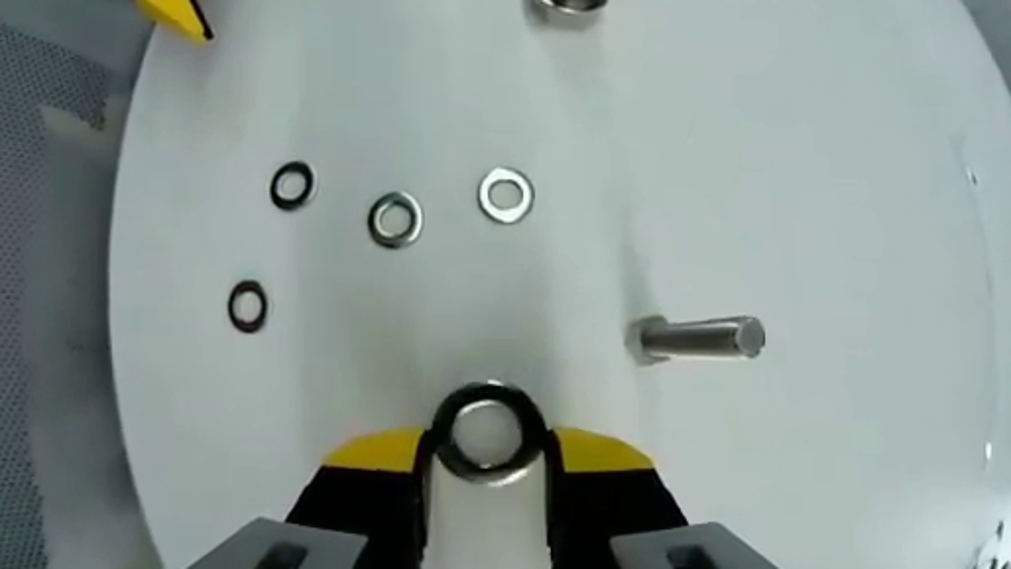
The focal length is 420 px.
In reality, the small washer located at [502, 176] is 2 cm wide.
